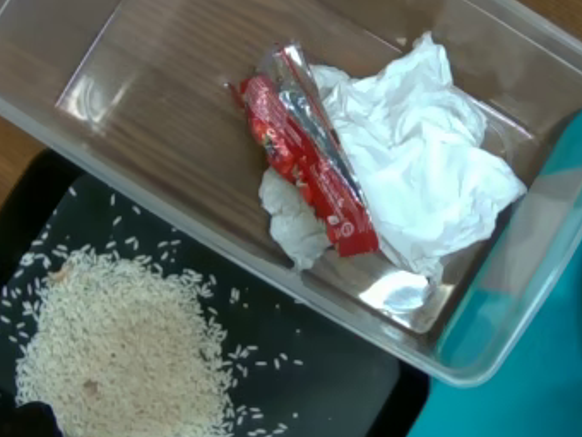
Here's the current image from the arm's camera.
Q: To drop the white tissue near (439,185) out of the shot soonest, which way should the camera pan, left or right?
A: left
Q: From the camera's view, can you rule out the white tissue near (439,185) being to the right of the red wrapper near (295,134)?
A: no
